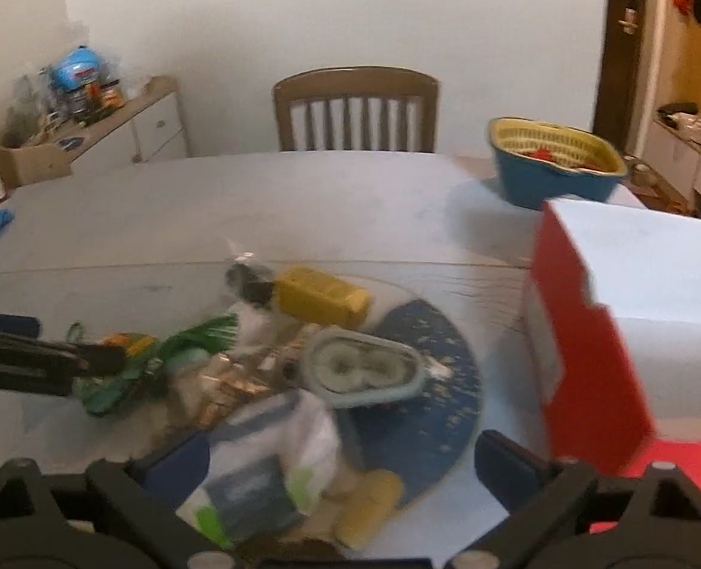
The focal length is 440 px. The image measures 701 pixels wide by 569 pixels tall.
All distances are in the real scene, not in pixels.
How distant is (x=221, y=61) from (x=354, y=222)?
939 mm

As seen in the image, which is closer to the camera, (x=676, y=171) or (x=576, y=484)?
(x=576, y=484)

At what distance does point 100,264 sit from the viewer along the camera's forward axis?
435 mm

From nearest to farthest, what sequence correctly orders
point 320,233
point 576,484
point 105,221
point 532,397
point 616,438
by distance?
point 576,484, point 616,438, point 532,397, point 320,233, point 105,221

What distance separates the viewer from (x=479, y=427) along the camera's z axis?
266 mm

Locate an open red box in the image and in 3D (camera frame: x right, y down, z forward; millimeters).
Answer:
[685,353], at (286, 50, 301)

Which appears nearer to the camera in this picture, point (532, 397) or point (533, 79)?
point (532, 397)

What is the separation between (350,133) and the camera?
3.926 feet

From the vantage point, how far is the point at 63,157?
693mm

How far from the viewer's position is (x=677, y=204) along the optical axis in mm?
2003

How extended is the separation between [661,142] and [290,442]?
291.5 cm

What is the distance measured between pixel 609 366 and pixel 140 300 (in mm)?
378

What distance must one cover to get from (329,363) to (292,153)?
449mm

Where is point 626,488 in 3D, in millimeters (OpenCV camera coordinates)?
(57, 40, 72)

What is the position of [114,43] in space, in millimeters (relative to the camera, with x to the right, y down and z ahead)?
(-692, -742, 1064)

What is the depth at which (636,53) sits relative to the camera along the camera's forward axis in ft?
6.98

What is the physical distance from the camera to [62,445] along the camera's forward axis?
0.839ft

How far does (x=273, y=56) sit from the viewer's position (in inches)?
43.93
